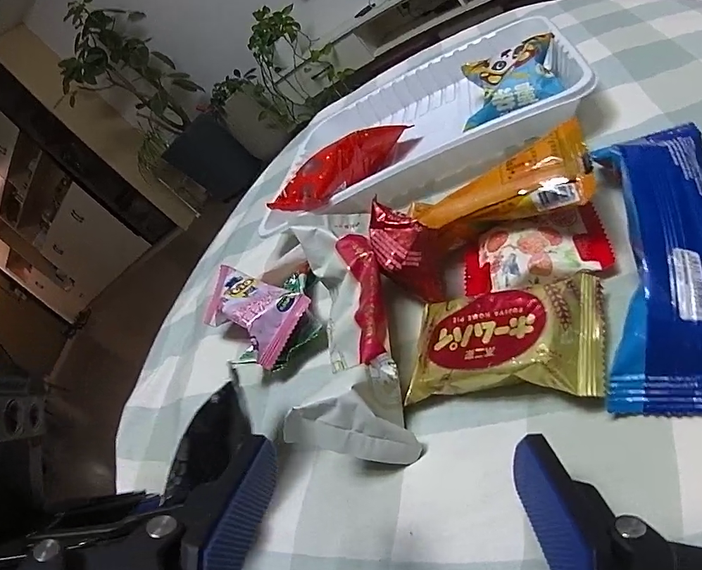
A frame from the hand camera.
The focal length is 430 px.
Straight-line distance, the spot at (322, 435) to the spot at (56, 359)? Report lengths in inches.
202.8 in
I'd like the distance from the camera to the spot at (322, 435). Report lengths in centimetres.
15.9 cm
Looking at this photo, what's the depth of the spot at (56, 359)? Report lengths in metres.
4.018 m
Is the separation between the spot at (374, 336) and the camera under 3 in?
no
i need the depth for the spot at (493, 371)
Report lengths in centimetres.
14.5 cm
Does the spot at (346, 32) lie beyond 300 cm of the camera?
no
